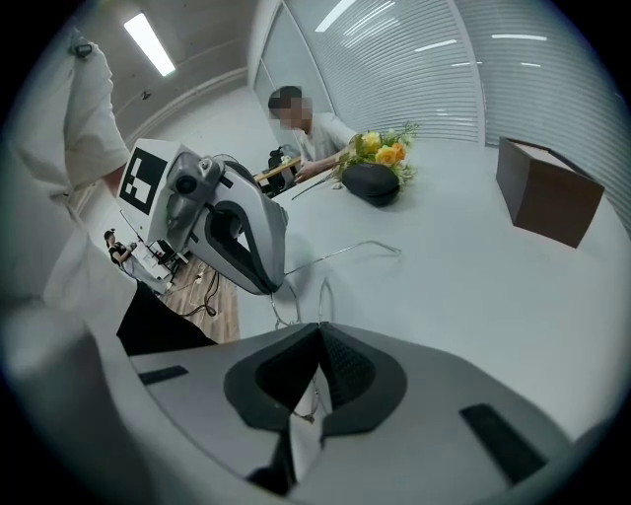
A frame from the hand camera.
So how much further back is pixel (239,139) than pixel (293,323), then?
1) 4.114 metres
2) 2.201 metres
2)
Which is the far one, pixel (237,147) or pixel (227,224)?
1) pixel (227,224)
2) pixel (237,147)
2)
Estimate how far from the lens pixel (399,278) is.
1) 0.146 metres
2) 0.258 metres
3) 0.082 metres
1)
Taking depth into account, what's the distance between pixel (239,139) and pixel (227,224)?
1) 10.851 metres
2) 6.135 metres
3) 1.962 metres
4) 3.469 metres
4)
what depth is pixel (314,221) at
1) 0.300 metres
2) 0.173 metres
1)
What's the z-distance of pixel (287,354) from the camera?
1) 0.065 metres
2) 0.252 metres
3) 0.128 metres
1)
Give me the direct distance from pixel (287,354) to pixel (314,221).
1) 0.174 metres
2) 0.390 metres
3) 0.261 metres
3)
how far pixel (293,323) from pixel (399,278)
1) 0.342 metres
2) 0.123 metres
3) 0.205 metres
2)
